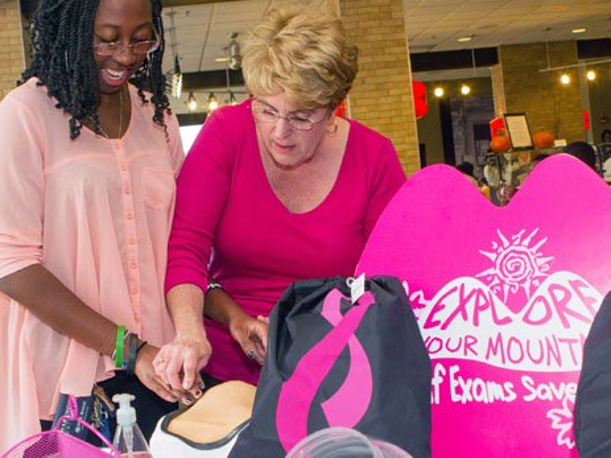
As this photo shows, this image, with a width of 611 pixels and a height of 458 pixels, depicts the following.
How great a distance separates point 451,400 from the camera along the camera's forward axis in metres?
1.27

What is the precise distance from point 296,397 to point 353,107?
8.84 metres

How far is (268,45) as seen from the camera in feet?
5.21

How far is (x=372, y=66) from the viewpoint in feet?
32.3

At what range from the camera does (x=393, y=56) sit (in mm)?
9853

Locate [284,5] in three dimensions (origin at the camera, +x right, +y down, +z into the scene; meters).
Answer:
(-0.04, -0.44, 1.78)

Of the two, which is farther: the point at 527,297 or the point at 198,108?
the point at 198,108

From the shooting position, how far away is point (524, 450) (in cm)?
123

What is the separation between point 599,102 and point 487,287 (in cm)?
1893

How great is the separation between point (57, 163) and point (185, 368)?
0.47 m

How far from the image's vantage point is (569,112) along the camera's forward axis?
1673 centimetres

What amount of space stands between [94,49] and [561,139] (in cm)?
1594

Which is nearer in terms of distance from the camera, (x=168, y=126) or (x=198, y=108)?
(x=168, y=126)

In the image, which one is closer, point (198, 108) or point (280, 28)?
point (280, 28)

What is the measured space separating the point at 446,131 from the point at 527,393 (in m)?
19.9

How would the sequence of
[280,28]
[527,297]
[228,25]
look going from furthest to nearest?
[228,25] > [280,28] > [527,297]

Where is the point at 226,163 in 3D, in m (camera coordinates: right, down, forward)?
(-0.15, -0.13, 1.75)

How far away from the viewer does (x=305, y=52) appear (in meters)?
1.56

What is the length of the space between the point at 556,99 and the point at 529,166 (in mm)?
9022

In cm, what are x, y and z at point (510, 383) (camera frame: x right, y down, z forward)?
(29, 22, 127)

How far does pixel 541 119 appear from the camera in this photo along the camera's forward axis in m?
16.7

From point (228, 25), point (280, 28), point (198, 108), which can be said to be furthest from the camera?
point (198, 108)

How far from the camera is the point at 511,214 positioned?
4.34 feet
